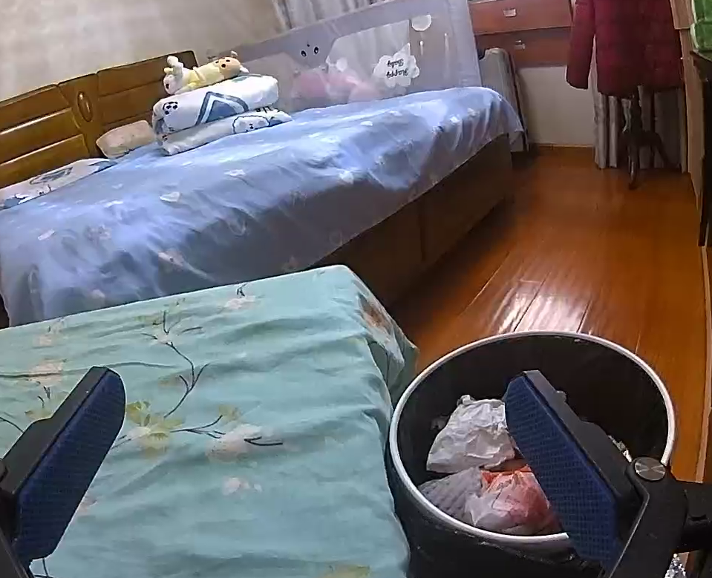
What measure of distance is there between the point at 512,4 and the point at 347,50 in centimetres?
96.4

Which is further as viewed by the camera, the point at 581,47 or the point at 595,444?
the point at 581,47

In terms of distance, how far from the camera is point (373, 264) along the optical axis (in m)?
1.099

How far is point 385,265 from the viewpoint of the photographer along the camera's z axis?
114.0cm

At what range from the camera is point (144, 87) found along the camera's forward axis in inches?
91.09

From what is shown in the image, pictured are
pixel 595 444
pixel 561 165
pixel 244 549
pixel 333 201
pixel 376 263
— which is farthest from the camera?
pixel 561 165

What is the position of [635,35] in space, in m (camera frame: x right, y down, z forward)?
(1.210, -1.003, 1.433)

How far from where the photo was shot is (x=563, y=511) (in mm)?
83

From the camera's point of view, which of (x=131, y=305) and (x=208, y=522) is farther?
(x=131, y=305)

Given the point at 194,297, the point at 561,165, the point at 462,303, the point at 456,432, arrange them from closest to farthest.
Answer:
the point at 456,432, the point at 194,297, the point at 462,303, the point at 561,165

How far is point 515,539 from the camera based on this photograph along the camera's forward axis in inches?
7.79

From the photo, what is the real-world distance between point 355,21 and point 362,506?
2128 mm

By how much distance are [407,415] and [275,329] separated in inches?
5.90

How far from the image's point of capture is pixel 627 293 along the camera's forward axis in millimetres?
1107

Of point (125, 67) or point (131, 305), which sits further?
point (125, 67)

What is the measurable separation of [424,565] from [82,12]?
2904mm

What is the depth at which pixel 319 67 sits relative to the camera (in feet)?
6.900

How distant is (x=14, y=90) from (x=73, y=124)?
0.411 meters

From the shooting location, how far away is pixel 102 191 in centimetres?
117.2

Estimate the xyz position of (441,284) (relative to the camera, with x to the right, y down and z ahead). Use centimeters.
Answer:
(25.4, -1.1, 135.2)

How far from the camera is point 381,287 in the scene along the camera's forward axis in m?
1.149

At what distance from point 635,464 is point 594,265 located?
1.381 m

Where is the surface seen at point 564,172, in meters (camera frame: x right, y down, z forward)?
(1.042, -0.545, 2.046)
